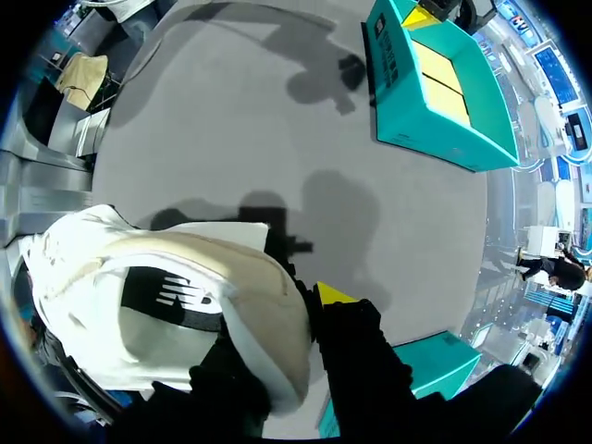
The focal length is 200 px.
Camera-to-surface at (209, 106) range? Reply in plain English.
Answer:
Approximately 11.1 in.
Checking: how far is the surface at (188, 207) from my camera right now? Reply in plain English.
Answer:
11.1 in or so.
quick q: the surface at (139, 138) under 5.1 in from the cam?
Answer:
no
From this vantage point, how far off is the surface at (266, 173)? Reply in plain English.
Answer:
Roughly 11.5 in from the viewpoint.
